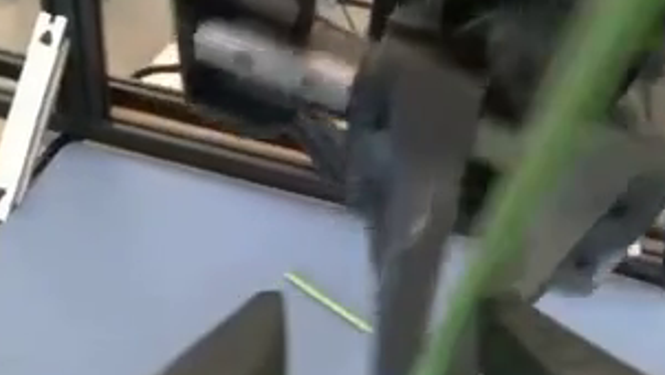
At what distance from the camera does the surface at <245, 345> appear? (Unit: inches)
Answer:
3.3
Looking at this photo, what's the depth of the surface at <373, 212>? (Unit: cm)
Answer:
18.1
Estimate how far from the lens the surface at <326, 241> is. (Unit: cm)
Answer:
51.8
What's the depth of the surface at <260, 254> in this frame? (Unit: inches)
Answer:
19.7
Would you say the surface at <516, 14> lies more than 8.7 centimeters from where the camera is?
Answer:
yes
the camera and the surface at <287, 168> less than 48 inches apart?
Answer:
yes
